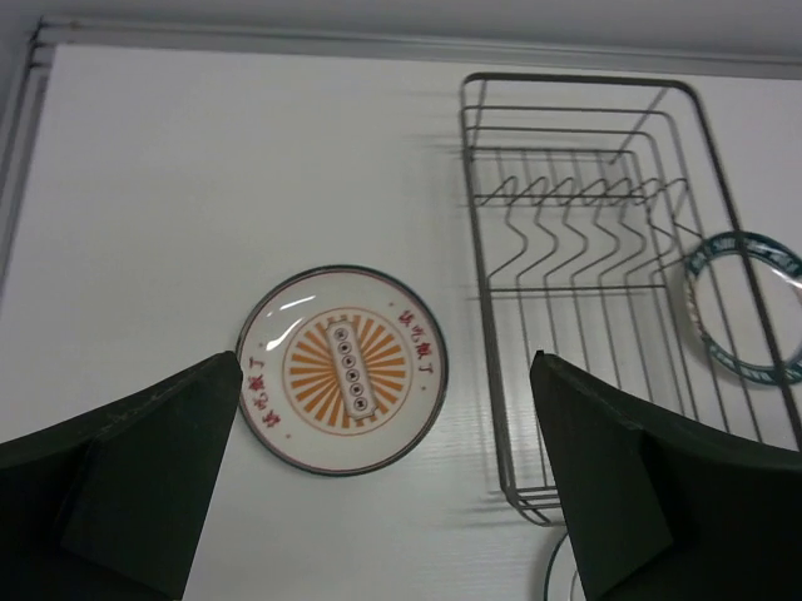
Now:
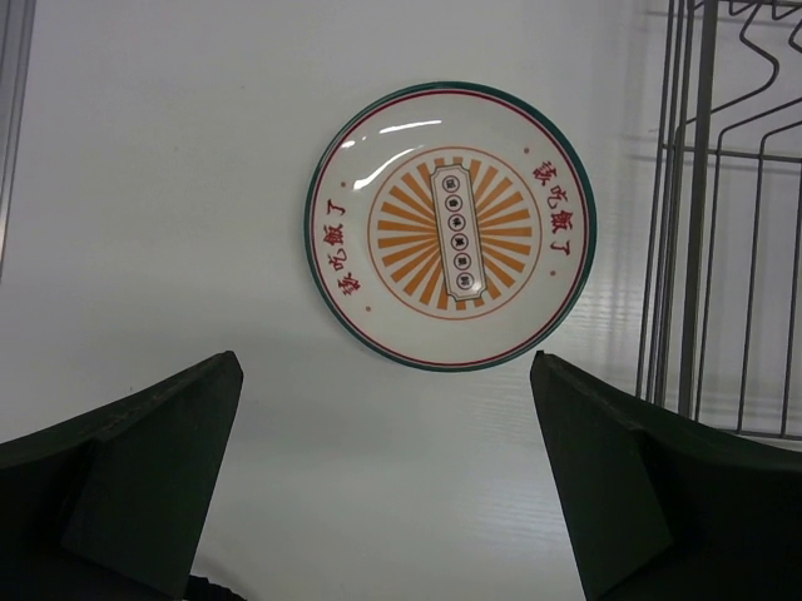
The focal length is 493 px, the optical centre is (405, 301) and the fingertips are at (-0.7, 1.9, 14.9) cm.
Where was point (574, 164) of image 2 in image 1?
[425, 309]
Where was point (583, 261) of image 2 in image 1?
[442, 375]
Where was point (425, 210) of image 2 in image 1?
[324, 356]
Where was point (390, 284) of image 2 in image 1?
[303, 415]
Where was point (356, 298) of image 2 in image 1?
[278, 429]
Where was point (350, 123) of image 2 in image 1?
[261, 301]
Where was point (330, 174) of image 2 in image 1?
[250, 339]
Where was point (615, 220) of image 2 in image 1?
[460, 344]
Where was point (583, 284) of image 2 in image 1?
[445, 393]
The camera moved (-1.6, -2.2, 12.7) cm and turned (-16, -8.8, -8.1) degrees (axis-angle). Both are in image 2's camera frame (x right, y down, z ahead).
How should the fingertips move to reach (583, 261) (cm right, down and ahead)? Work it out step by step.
Match in image 1: (442, 375)
Lens distortion: small
With the camera's turn undone = (442, 375) rotated by (16, 8.8, 8.1) degrees = (518, 247)
Shift in x = 518 - 583 = -65 px
Pixels from centre = 518 - 405 = 113 px
Depth = (focal length * move right - pixels from centre * move ahead) / shift = (493 * (-1.6) - 113 * 12.7) / (-65) = (-788.8 - 1435.1) / (-65) = -2223.9 / (-65) = 34.2 cm
Right of the camera = (x - centre x) * depth / focal length = (583 - 405) * 34.2 / 493 = 12.3 cm
Down from the camera = (y - centre y) * depth / focal length = (261 - 301) * 34.2 / 493 = -2.8 cm
From the fingertips = (right, down, depth) - fingertips = (12.3, -2.8, 34.2) - (-0.7, 1.9, 14.9) = (13.0, -4.7, 19.3) cm
Between the fingers? no
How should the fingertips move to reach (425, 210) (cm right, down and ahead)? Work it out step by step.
Match in image 1: (324, 356)
Lens distortion: small
With the camera's turn undone = (324, 356) rotated by (16, 8.8, 8.1) degrees = (403, 211)
Shift in x = 403 - 425 = -22 px
Pixels from centre = 403 - 405 = -2 px
Depth = (focal length * move right - pixels from centre * move ahead) / shift = (493 * (-1.6) - (-2) * 12.7) / (-22) = (-788.8 - (-25.4)) / (-22) = -763.4 / (-22) = 34.7 cm
Right of the camera = (x - centre x) * depth / focal length = (425 - 405) * 34.7 / 493 = 1.4 cm
Down from the camera = (y - centre y) * depth / focal length = (210 - 301) * 34.7 / 493 = -6.4 cm
From the fingertips = (right, down, depth) - fingertips = (1.4, -6.4, 34.7) - (-0.7, 1.9, 14.9) = (2.1, -8.3, 19.8) cm
Between the fingers? no
